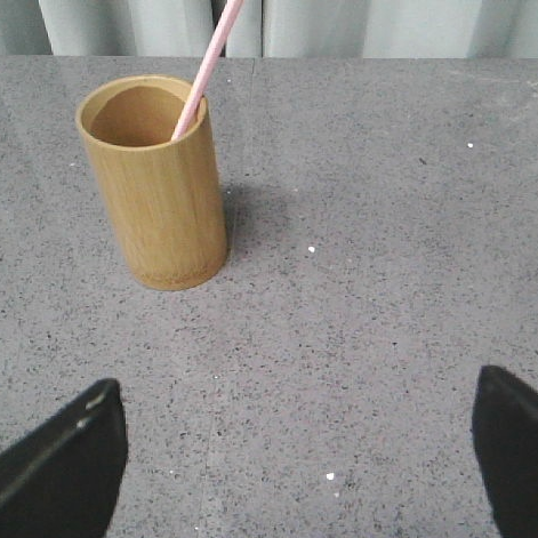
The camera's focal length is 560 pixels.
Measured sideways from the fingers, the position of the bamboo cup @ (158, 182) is 8.6 centimetres left.
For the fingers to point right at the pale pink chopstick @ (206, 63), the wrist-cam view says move up.
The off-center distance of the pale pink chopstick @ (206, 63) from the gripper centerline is 5.8 centimetres left.
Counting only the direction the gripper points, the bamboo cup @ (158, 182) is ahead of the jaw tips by 22.7 centimetres.
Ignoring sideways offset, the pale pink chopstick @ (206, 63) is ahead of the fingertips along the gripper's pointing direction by 25.9 centimetres.
